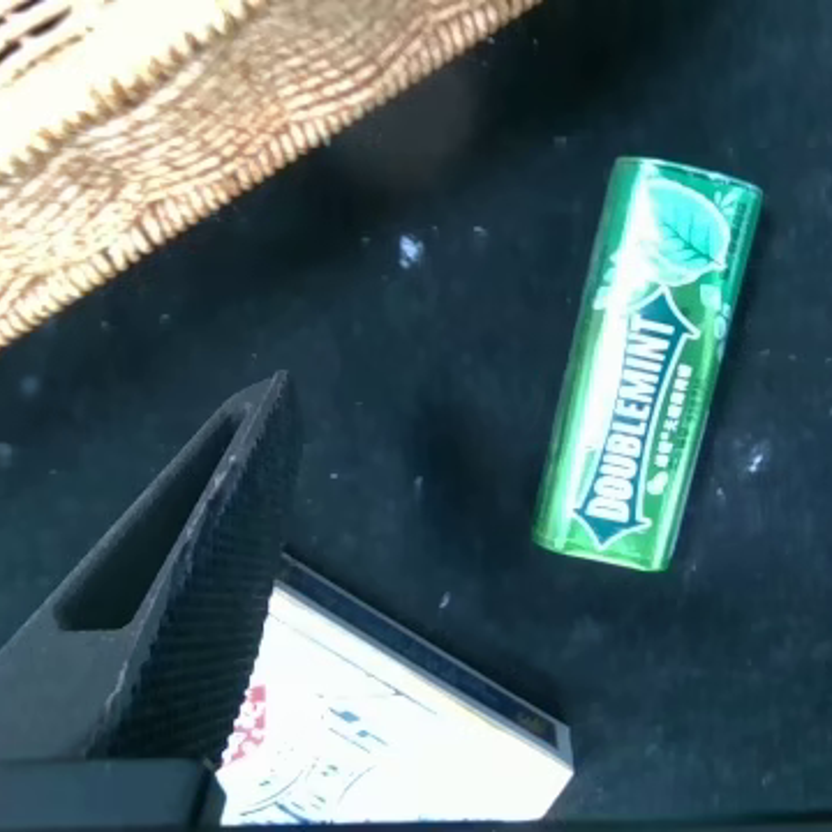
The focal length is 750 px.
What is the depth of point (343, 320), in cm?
16.5
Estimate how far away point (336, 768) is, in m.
0.16
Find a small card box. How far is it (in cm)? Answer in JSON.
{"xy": [396, 722], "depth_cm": 15.8}
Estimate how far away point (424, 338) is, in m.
0.17
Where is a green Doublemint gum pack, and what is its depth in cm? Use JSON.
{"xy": [650, 361], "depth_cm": 14.8}
